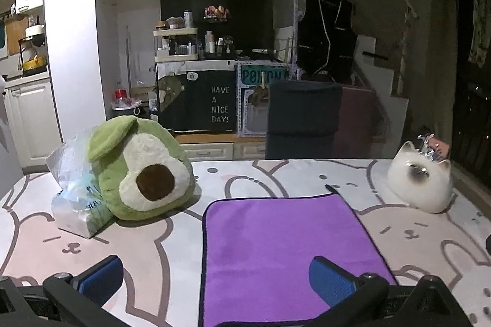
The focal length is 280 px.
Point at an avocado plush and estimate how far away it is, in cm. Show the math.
Pixel: (141, 174)
Opposite edges: (117, 116), (161, 213)
Apparent size = sqrt((161 - 117)^2 + (213 - 116)^2) = 107 px
True size: about 18.6 cm
Depth = focal length * true size / apparent size = 280 * 18.6 / 107 = 48.7 cm
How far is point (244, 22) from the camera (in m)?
2.026
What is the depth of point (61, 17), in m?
1.528
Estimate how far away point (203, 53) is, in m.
1.928
